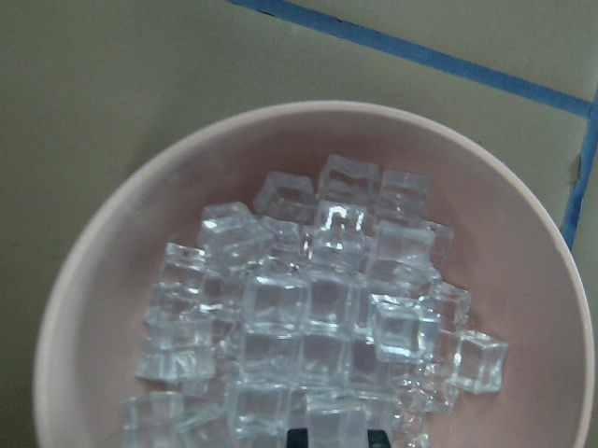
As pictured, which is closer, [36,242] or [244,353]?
[244,353]

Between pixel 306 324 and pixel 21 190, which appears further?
pixel 21 190

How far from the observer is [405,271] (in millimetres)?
195

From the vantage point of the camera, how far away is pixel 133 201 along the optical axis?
5.70 inches

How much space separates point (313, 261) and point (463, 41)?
168mm

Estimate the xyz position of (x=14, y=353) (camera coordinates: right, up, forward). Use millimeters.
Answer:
(-153, -70, 231)

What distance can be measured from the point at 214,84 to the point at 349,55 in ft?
0.259

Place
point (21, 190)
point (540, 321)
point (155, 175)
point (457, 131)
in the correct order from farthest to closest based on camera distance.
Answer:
point (457, 131) → point (21, 190) → point (540, 321) → point (155, 175)

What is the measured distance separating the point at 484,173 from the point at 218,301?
0.400 ft

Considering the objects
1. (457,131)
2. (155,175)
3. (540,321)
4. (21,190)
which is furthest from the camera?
(457,131)

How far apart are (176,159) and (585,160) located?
0.256 metres

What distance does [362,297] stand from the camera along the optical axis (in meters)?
0.193

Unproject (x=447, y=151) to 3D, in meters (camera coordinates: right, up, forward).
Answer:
(0.056, 0.027, 0.164)

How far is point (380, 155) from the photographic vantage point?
0.184 meters

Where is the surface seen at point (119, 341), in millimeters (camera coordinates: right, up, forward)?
(-78, -51, 186)

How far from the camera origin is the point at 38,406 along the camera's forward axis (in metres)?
0.140

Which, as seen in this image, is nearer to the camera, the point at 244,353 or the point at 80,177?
the point at 244,353

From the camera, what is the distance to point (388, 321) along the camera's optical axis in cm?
18.5

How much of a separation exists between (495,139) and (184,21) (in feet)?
0.633

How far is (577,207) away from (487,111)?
0.086m

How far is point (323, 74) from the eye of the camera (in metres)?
0.246

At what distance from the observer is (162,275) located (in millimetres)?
195

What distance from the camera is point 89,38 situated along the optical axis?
0.752 feet
